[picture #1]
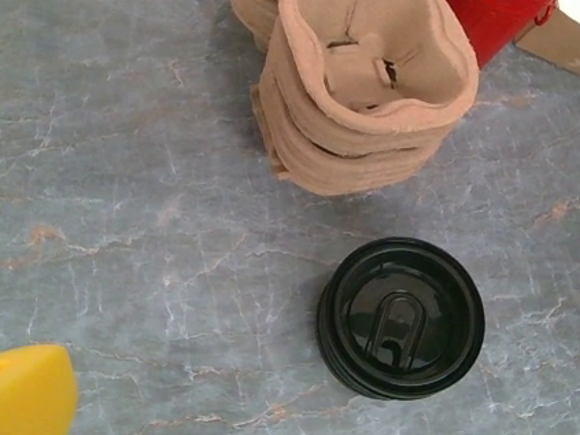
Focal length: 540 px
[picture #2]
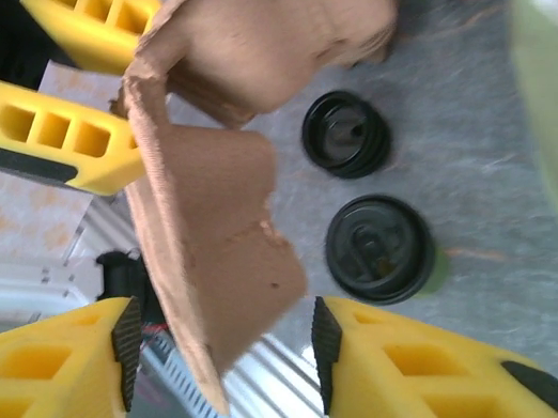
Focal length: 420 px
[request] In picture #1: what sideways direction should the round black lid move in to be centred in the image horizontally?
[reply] left
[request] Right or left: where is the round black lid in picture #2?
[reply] right
